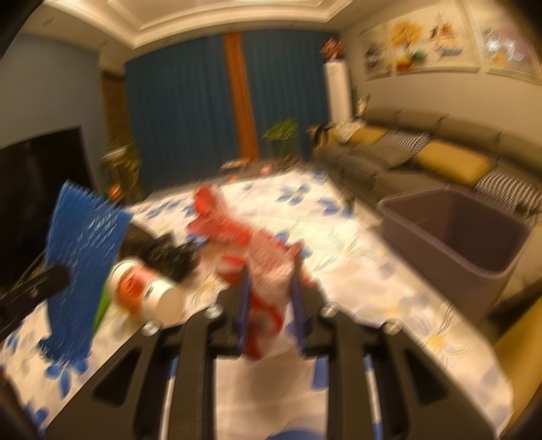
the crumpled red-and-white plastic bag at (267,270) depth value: 0.10 meters.
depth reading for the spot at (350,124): 2.27 meters.
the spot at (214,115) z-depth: 2.73 meters.
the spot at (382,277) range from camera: 0.22 meters.
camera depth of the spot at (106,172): 1.75 meters.
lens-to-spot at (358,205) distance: 1.70 meters.
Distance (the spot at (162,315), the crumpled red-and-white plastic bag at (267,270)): 0.14 meters.
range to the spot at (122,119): 2.24 meters.
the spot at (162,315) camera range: 0.17 meters.
